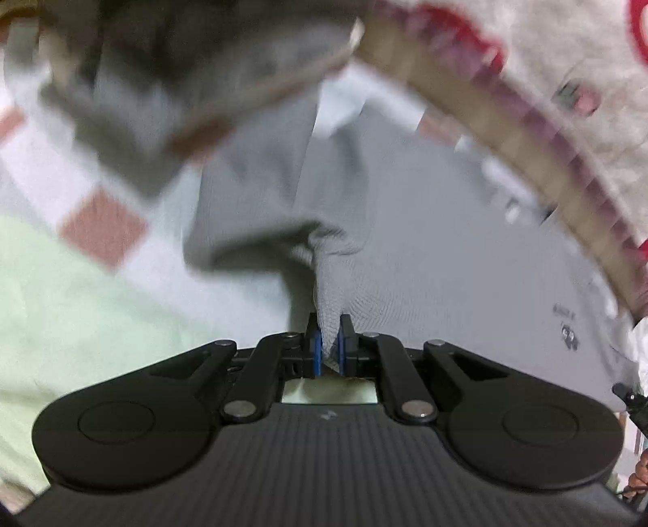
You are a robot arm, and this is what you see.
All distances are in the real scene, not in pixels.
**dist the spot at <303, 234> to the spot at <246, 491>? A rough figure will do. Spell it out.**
Fifteen centimetres

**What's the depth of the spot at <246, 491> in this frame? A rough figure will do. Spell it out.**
Four centimetres

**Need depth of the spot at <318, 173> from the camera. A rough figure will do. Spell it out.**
Twenty-three centimetres

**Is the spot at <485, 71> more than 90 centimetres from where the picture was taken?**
No

